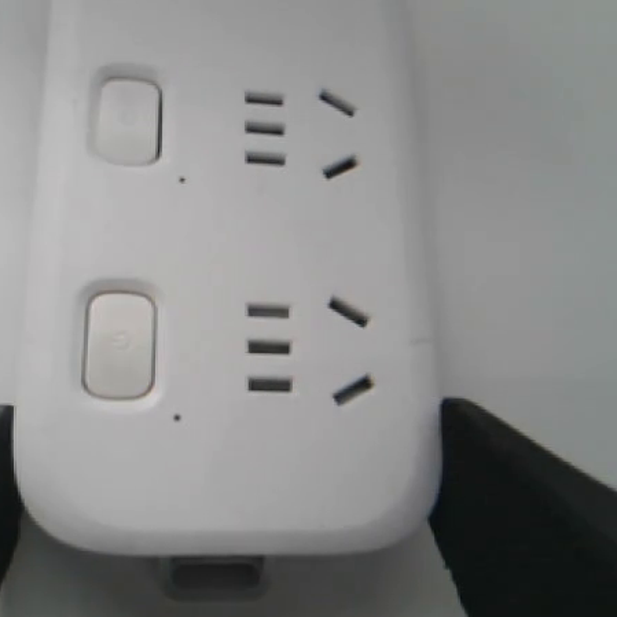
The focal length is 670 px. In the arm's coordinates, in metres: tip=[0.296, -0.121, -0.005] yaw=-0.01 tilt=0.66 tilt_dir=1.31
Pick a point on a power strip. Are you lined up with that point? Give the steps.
Power strip: at (227, 397)
Spot straight below the gripper: (229, 479)
Error right in the image ≈ -0.003 m
Error up in the image ≈ 0.013 m
Image right, in the arm's axes = (cos(yaw), sin(yaw)) = (cos(-0.01), sin(-0.01)) = (1.000, -0.010)
Image up, in the arm's axes = (-sin(yaw), cos(yaw)) = (0.010, 1.000)
Move = error right × image right + error up × image up = -0.003 × (1.000, -0.010) + 0.013 × (0.010, 1.000) = (-0.003, 0.013) m
New position = tip + move = (0.296, -0.121) + (-0.003, 0.013) = (0.293, -0.108) m
Length of the move = √((-0.003)² + 0.013²) = 0.013 m
Lined up (within 0.02 m)? 0.013 < 0.02, so yes
